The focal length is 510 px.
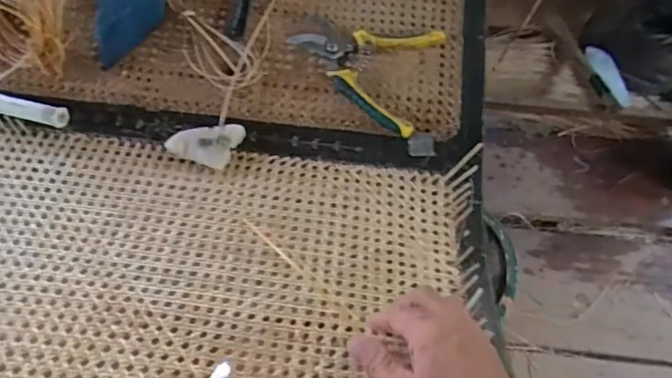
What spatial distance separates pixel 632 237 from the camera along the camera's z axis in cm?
133.4

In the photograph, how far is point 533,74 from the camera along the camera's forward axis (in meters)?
1.429

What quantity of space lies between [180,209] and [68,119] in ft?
0.615

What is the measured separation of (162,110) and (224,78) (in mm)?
83

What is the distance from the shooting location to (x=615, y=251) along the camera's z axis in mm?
1317

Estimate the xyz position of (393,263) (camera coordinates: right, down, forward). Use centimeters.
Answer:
(5.9, 7.6, 52.6)

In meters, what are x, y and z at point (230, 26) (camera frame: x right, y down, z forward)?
(-0.132, -0.202, 0.637)

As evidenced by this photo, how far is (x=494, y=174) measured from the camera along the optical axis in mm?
1372

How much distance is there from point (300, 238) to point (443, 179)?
185 millimetres

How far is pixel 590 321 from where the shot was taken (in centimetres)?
126.0

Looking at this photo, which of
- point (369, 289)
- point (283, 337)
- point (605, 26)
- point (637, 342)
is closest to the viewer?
point (283, 337)

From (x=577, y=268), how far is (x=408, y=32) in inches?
36.86

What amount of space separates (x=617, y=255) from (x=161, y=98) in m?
1.190

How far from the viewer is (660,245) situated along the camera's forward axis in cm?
132.8

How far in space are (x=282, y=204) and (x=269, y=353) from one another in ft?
0.563

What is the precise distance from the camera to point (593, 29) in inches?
56.44

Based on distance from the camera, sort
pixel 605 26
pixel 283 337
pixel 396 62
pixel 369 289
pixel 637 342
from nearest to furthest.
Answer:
pixel 283 337 → pixel 369 289 → pixel 396 62 → pixel 637 342 → pixel 605 26

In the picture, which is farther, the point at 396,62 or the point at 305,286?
the point at 396,62

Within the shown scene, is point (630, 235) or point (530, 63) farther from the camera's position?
point (530, 63)

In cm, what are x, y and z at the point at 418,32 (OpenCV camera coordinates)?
(10.3, -19.6, 64.6)

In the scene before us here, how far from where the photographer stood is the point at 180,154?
0.576 meters

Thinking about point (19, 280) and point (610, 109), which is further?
point (610, 109)

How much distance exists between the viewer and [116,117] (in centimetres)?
60.4
